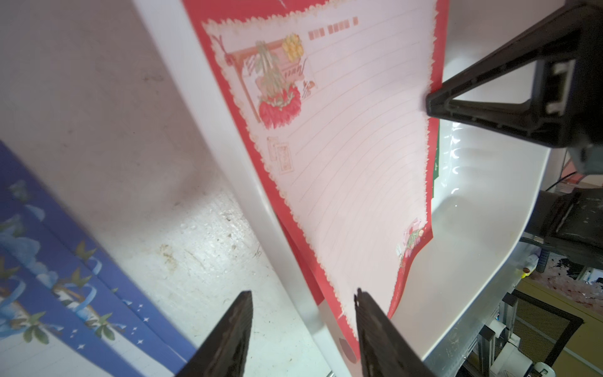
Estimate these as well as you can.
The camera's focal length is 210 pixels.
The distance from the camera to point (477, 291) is 201 mm.
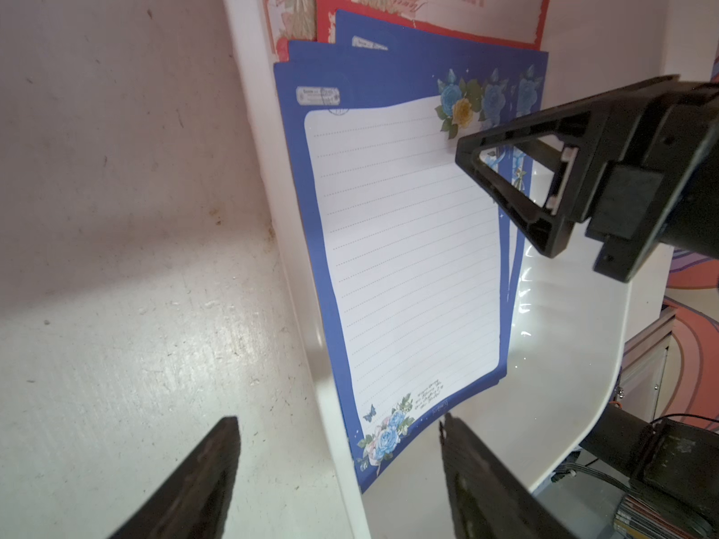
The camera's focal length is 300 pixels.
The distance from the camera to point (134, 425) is 142 mm.
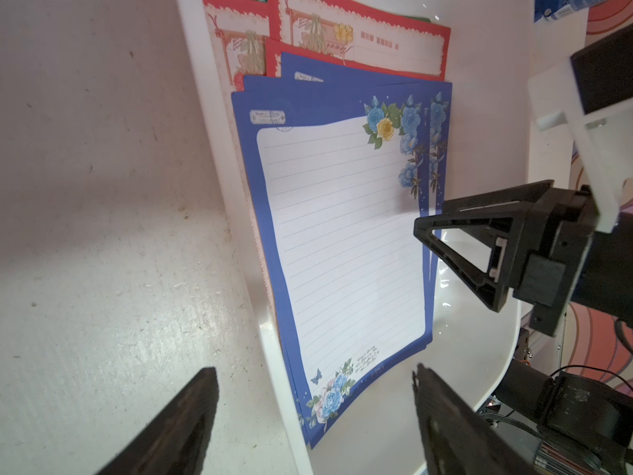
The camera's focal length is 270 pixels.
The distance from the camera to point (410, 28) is 216 mm.
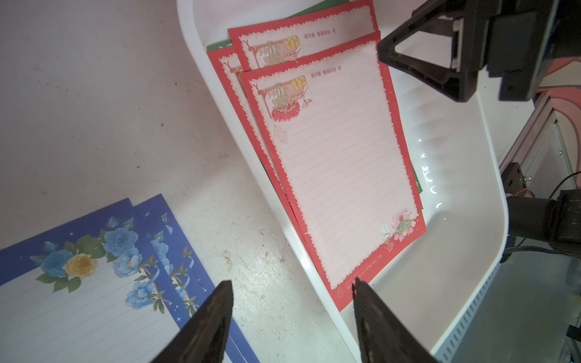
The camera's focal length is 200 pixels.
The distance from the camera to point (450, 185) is 272 mm.
